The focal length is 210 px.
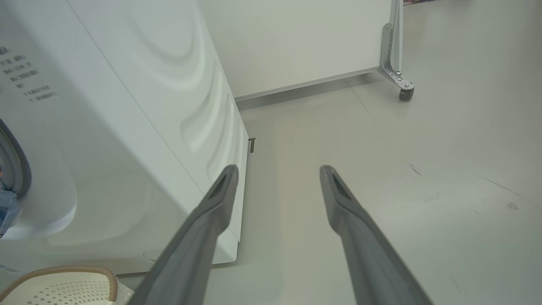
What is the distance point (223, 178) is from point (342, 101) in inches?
37.58

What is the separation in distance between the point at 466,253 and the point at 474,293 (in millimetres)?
75

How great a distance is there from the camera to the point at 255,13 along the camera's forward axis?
77.1 cm

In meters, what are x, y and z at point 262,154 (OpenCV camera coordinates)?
(-0.034, -0.058, 0.786)

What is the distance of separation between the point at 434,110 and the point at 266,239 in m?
0.748

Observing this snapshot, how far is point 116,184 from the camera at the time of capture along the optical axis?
263 millimetres

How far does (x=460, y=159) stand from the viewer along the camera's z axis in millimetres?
562

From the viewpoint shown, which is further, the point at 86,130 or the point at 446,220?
the point at 446,220

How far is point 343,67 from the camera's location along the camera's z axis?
92.9 centimetres

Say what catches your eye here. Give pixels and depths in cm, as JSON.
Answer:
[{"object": "caster", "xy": [405, 93], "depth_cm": 81.1}]

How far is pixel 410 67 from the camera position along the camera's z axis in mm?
1034

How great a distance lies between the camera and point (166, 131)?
298 millimetres

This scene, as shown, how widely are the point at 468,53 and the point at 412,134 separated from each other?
78.8cm

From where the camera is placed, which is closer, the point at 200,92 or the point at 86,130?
the point at 86,130

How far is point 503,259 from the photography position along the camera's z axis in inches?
14.84

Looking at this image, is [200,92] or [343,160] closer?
[200,92]

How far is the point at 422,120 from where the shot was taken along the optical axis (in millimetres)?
716

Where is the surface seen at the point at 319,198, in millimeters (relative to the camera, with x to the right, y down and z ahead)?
(133, 80, 581)
